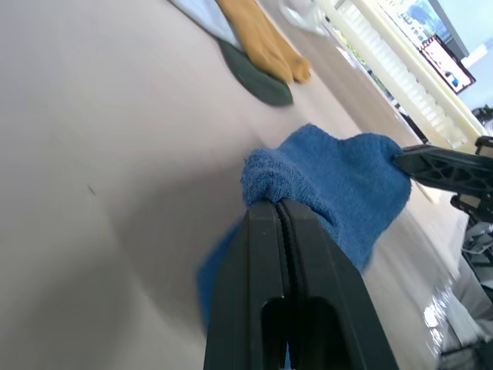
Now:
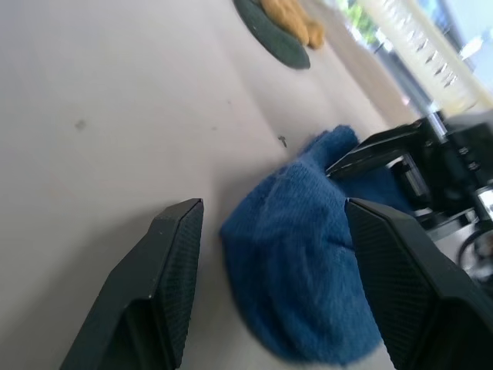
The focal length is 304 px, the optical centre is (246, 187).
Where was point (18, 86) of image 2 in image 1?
[44, 165]
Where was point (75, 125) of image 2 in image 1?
[84, 189]
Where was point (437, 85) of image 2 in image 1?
[418, 110]
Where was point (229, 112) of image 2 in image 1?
[210, 159]
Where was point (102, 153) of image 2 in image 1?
[103, 209]
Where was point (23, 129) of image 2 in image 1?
[48, 197]
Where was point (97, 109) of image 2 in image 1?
[100, 174]
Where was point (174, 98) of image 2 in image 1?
[162, 155]
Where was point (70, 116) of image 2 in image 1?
[80, 183]
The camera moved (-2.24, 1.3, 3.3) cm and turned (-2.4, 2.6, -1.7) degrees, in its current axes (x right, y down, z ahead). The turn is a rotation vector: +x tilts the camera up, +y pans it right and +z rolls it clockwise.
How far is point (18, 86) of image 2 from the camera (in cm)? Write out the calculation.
In image 1: (44, 165)
Lens distortion: too large to triangulate
Depth ≈ 8.9 cm
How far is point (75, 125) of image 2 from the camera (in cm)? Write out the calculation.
In image 1: (84, 189)
Lens distortion: small
Without the rotation = (84, 189) rotated by (2.4, -2.6, 1.7) degrees = (66, 171)
Parallax in y = 171 - 125 = 46 px
Pixels from centre = 171 - 187 = -16 px
Depth = (focal length · move down - pixels from centre · move ahead) / parallax = (304 · 1.3 - (-16) · 3.3) / 46 = (395.2 - (-52.8)) / 46 = 448 / 46 = 9.7 cm
